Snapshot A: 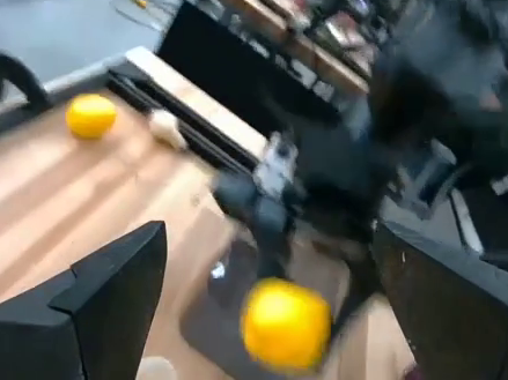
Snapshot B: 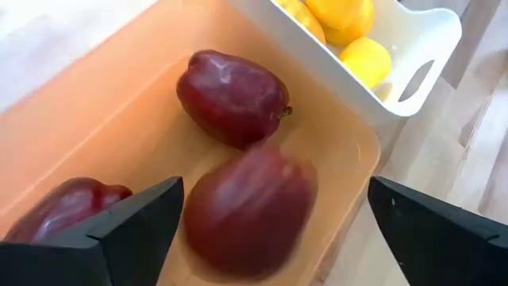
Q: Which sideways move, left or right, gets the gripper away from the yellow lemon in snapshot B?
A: Left
